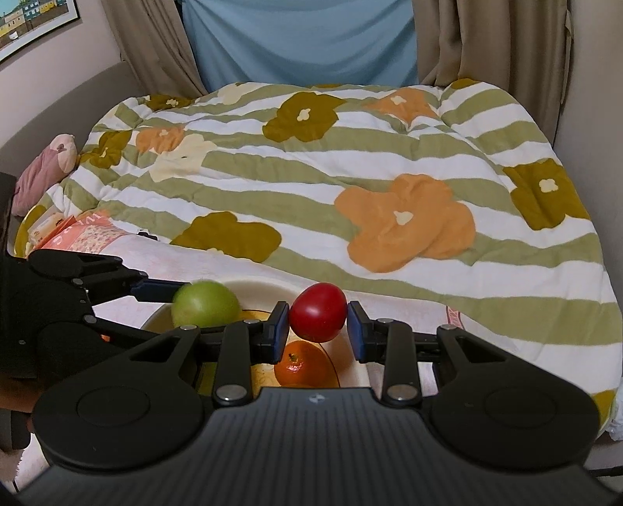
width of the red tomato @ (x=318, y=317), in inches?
approx. 1.1 inches
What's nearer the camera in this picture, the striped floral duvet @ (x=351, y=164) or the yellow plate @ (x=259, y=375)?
the yellow plate
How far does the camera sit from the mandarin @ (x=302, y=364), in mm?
approx. 176 millimeters
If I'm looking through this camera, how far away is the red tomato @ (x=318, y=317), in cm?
approx. 13.7 centimeters
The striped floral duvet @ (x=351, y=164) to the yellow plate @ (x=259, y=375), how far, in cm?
approx. 53.8 centimeters
